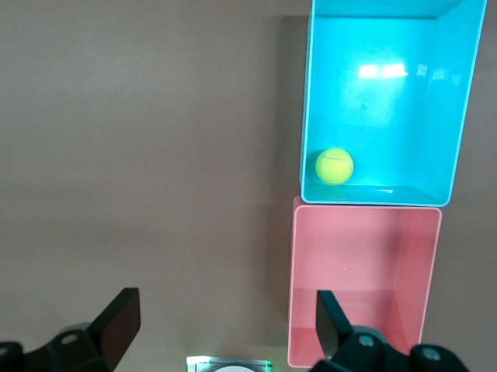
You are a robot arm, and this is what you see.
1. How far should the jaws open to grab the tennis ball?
6.3 centimetres
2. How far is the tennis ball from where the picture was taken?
51.5 centimetres
